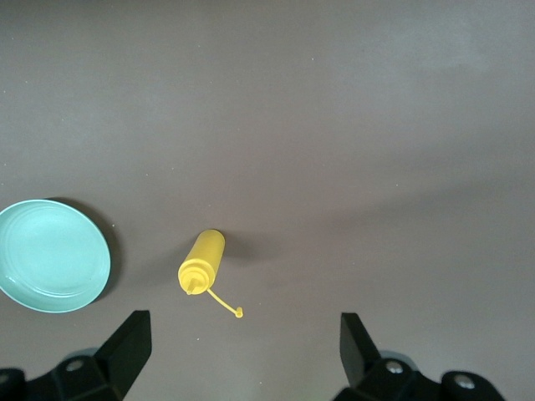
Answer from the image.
What distance is the yellow squeeze bottle @ <202, 261> from the camera at?
Answer:
Close to 41.9 cm.
how far sideways is the yellow squeeze bottle @ <202, 261> from the tool tip
Answer:
That's 7.3 cm left.
